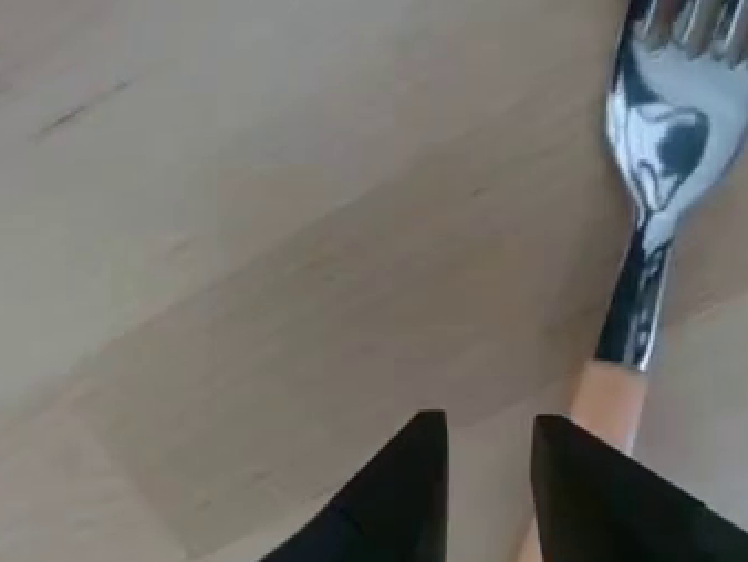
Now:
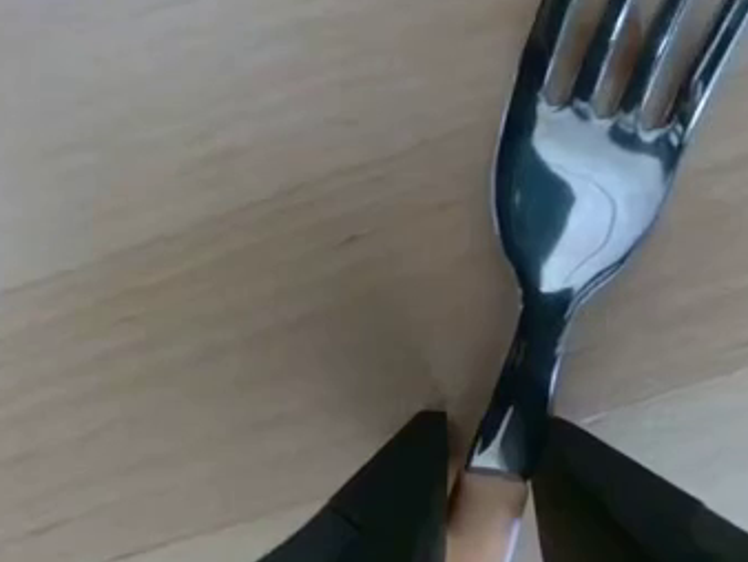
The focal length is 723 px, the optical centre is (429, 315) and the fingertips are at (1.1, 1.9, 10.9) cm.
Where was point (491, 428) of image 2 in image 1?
[611, 329]
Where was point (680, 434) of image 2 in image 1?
out of view
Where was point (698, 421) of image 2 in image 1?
out of view
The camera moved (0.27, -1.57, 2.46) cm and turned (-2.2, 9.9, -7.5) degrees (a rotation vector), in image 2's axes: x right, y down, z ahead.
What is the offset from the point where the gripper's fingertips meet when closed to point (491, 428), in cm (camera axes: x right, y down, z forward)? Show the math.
Same point in image 1: (611, 329)
Lens distortion: small
Corrected for the turn = (611, 329) rotated by (2.2, -9.9, 7.5) degrees = (481, 316)
Parallax in y = 316 − 428 = -112 px
Pixels from centre = 316 − 315 = 1 px
Depth = (focal length × move down − pixels from centre × move ahead) ÷ parallax = (723 × (-1.57) − 1 × 2.46) ÷ (-112) = (-1135.11 − 2.46) ÷ (-112) = -1137.57 ÷ (-112) = 10.2 cm
Right of the camera = (x − centre x) × depth ÷ focal length = (491 − 429) × 10.2 ÷ 723 = 0.9 cm
Down from the camera = (y − centre y) × depth ÷ focal length = (428 − 315) × 10.2 ÷ 723 = 1.6 cm
From the fingertips = (right, down, depth) − fingertips = (0.9, 1.6, 10.2) − (1.1, 1.9, 10.9) = (-0.2, -0.3, -0.7) cm
Would closing now pinch that exact spot? yes
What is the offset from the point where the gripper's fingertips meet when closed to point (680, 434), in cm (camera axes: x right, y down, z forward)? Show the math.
Same point in image 1: out of view, so can't triangulate
Depth ≈ 10.0 cm
Right of the camera = (x − centre x) × depth ÷ focal length = (680 − 429) × 10.0 ÷ 723 = 3.5 cm
Down from the camera = (y − centre y) × depth ÷ focal length = (434 − 315) × 10.0 ÷ 723 = 1.6 cm
From the fingertips = (right, down, depth) − fingertips = (3.5, 1.6, 10.0) − (1.1, 1.9, 10.9) = (2.4, -0.3, -0.9) cm
Would closing now pinch that exact spot? maybe
